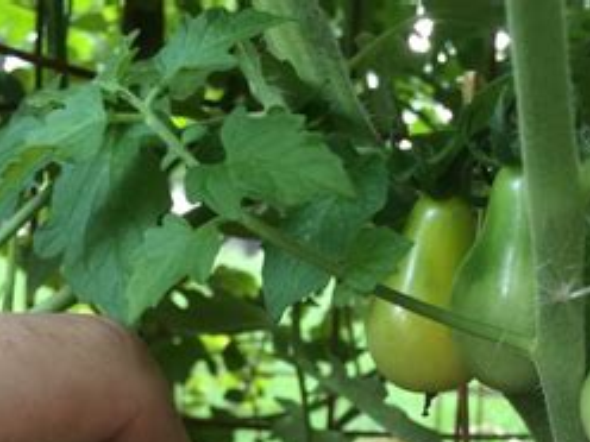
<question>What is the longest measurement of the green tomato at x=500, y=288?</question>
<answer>0.04 metres.</answer>
